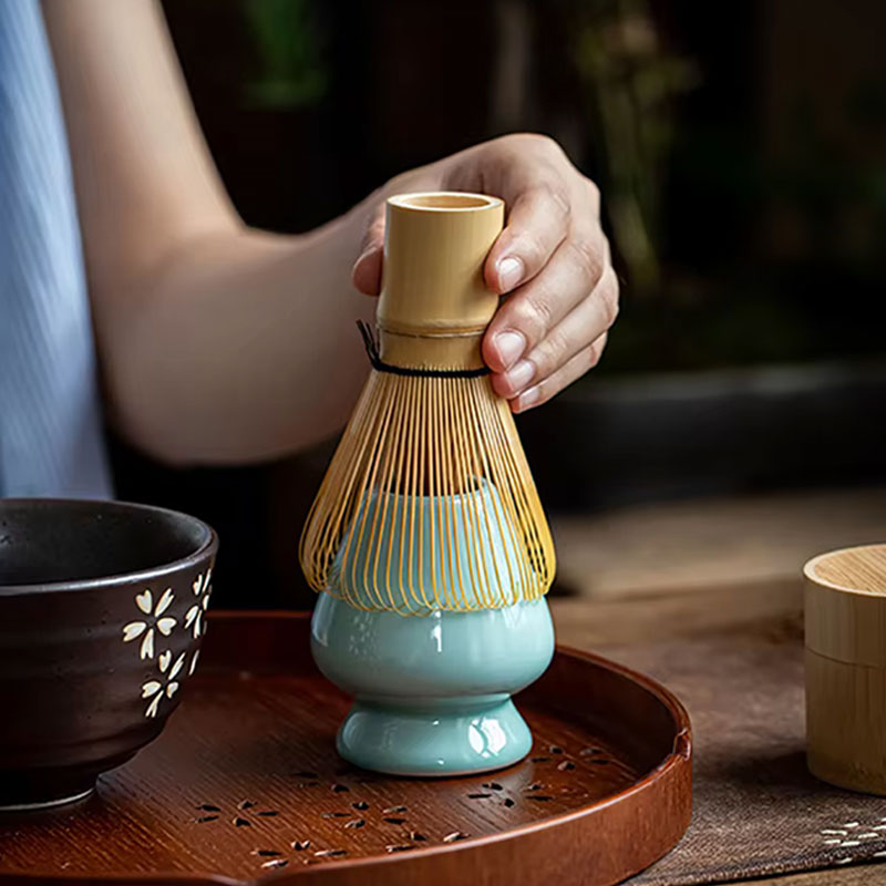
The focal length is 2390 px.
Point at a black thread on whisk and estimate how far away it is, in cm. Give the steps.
Location: (409, 369)
Edge pixels: (366, 348), (487, 374)
Size in pixels = sqrt((487 - 366)**2 + (374 - 348)**2) = 124 px
True size ~ 3.2 cm
Depth = focal length * true size / size in pixels = 2390 * 3.2 / 124 = 61.7 cm
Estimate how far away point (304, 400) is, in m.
0.864
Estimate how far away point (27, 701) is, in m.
0.547
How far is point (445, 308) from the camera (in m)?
0.594
